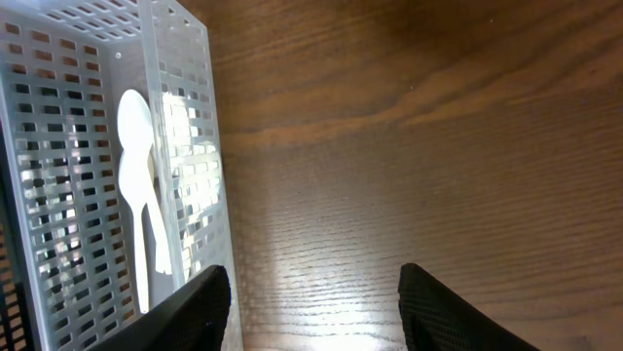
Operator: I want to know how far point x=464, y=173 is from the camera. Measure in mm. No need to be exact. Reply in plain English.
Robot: Around 239 millimeters.
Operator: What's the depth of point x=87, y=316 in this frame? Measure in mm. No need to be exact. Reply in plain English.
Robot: The depth is 275 millimeters.
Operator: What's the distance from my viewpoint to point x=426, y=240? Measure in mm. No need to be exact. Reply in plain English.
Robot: Roughly 251 millimeters from the viewpoint.
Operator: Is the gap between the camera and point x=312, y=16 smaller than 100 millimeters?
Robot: no
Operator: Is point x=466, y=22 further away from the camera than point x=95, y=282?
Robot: no
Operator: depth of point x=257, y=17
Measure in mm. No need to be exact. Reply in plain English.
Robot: 259 millimeters or so.
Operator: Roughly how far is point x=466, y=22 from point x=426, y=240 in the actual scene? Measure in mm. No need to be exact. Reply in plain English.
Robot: Somewhere around 165 millimeters.
